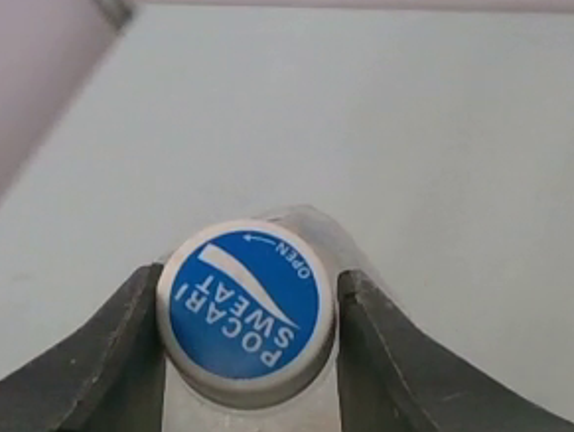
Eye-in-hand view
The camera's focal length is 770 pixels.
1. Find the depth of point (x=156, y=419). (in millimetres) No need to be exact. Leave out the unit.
122
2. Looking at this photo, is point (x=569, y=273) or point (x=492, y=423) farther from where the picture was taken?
point (x=569, y=273)
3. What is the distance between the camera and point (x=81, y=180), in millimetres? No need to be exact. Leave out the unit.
800
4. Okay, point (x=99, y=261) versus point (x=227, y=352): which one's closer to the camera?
point (x=227, y=352)
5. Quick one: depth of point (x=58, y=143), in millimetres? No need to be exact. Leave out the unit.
857
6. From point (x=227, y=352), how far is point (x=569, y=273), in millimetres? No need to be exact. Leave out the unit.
453
